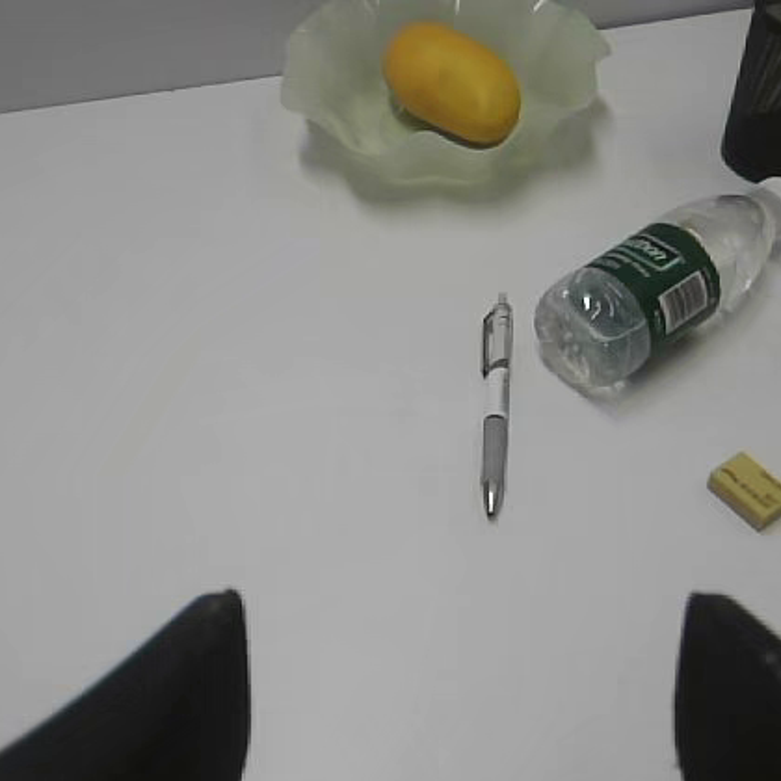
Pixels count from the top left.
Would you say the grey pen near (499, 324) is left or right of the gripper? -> Right for the grey pen near (499, 324).
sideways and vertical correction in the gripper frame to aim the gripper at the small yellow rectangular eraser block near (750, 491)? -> The alignment correction needed for the small yellow rectangular eraser block near (750, 491) in the end effector's frame is 5.3 inches to the right and 4.3 inches down.
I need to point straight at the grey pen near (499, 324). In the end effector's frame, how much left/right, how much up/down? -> In the end effector's frame, pointing the fingers straight at the grey pen near (499, 324) calls for a shift of 1.1 inches to the right and 2.3 inches down.
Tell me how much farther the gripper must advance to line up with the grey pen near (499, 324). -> Looks like 14.8 inches.
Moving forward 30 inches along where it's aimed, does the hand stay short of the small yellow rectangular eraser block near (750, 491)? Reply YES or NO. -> NO
